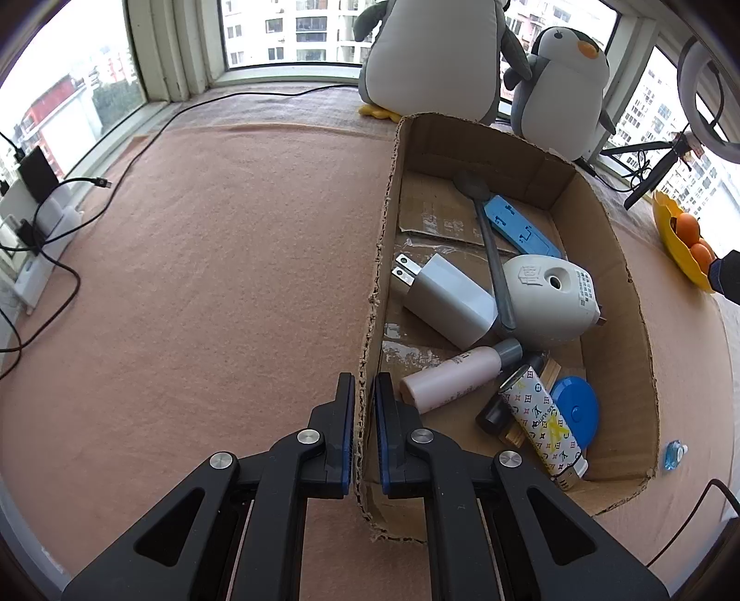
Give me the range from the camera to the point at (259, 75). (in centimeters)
roughly 33.6 centimeters
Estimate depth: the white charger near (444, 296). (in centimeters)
roughly 13.6 centimeters
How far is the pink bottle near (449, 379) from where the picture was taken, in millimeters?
roughly 128 millimeters
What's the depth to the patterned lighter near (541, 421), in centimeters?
roughly 11.4 centimeters
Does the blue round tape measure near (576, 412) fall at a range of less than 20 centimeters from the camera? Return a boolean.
true
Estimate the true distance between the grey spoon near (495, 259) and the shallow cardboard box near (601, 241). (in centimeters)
roughly 10.6 centimeters
